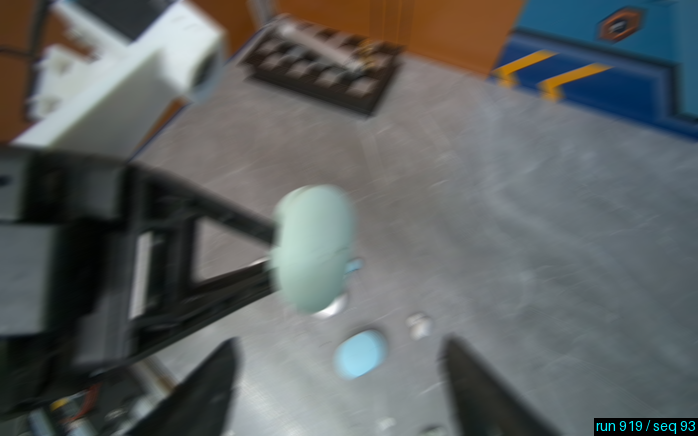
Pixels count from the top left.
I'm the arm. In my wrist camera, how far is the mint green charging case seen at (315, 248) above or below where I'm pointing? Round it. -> 2 cm up
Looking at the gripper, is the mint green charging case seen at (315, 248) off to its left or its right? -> left
